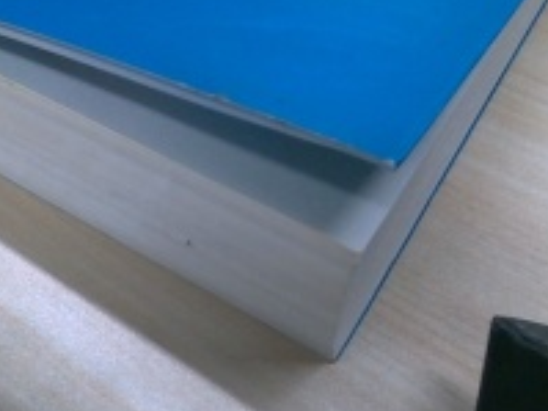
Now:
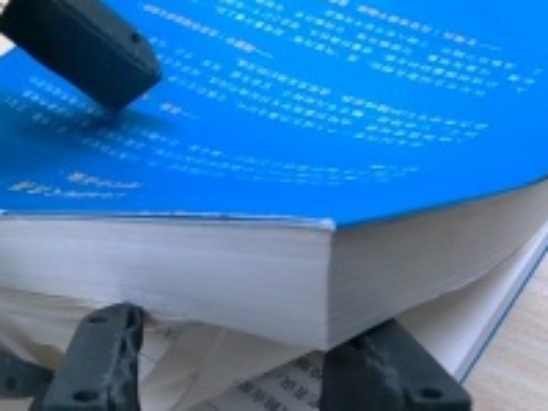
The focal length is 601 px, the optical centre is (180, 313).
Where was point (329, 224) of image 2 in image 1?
moved
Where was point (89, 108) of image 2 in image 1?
out of view
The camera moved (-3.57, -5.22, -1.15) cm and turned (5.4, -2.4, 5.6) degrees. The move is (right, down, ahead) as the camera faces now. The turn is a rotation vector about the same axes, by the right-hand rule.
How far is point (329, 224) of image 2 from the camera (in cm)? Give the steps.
In image 1: it moved, so can't triangulate
Estimated depth ~ 7.1 cm
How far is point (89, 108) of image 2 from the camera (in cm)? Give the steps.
In image 1: out of view, so can't triangulate
Estimated depth ~ 17.3 cm
